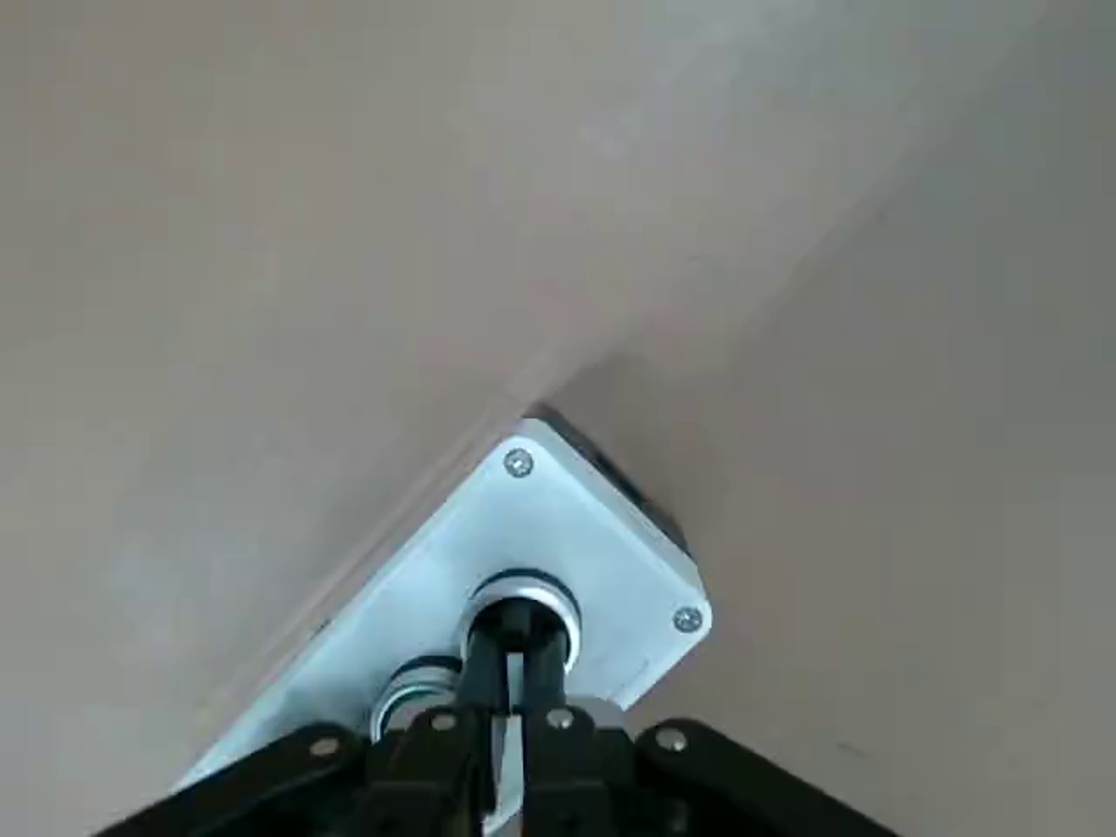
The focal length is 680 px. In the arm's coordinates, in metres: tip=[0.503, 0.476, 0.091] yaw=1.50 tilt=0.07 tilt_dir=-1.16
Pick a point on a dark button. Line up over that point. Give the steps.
Dark button: pixel (518, 602)
Going straight down, the gripper lands at: (550, 546)
Gap right in the image ≈ -0.002 m
Gap up in the image ≈ 0.011 m (measured parallel to the ground, though from here the point appears below the landing spot)
Image right, in the arm's axes = (cos(yaw), sin(yaw)) = (cos(1.50), sin(1.50)) = (0.071, 0.997)
Image up, in the arm's axes = (-sin(yaw), cos(yaw)) = (-0.997, 0.071)
Move = gap right × image right + gap up × image up = -0.002 × (0.071, 0.997) + 0.011 × (-0.997, 0.071) = (-0.011, -0.001) m
New position = tip + move = (0.503, 0.476) + (-0.011, -0.001) = (0.492, 0.475) m
Length of the move = √((-0.011)² + (-0.001)²) = 0.011 m
Lined up to begin with (within 0.02 m)? 0.011 < 0.02, so yes
